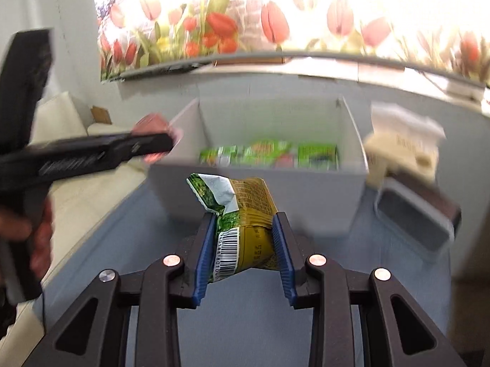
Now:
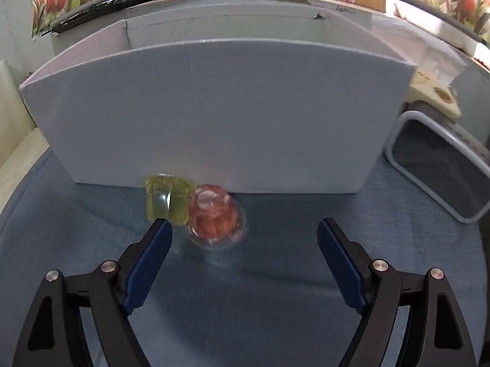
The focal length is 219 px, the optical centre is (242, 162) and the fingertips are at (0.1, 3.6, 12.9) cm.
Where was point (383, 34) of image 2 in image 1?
[377, 122]
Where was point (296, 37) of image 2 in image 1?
[320, 124]
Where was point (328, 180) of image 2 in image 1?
[326, 227]
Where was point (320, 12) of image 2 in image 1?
[338, 100]
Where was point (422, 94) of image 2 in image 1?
[403, 166]
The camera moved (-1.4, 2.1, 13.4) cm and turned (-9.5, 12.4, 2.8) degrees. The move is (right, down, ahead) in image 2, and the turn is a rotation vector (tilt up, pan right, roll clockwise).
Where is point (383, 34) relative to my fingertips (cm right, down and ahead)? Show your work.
In image 1: (377, 122)
Lens distortion: too large to triangulate
Depth by eye ≈ 17.4 cm
Right of the camera ≈ 15.6 cm
Down from the camera ≈ -14.2 cm
Offset = (right, down, depth) - fingertips = (15.6, -14.2, 17.4) - (0.1, 3.6, 12.9) = (15.5, -17.8, 4.5) cm
If I closed now, would that point be between the fingertips? no
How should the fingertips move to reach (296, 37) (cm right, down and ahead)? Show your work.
In image 1: (320, 124)
Lens distortion: too large to triangulate
Depth by eye ≈ 25.2 cm
Right of the camera ≈ 7.1 cm
Down from the camera ≈ -16.7 cm
Offset = (right, down, depth) - fingertips = (7.1, -16.7, 25.2) - (0.1, 3.6, 12.9) = (7.0, -20.3, 12.3) cm
If I closed now, would that point be between the fingertips? no
